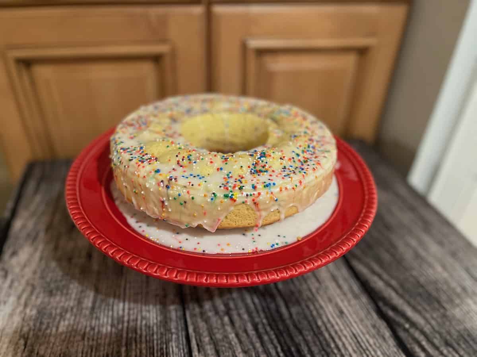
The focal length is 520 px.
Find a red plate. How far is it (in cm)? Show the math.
Pixel: (209, 265)
Edge pixels: (75, 223), (361, 235)
Size in pixels = sqrt((361 - 75)**2 + (235 - 223)**2) = 286 px
True size ~ 27.5 cm
Distance from the camera = focal length * true size / size in pixels = 520 * 27.5 / 286 = 50.0 cm
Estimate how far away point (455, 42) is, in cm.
69.0
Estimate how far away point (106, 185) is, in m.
0.565
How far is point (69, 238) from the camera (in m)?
0.625
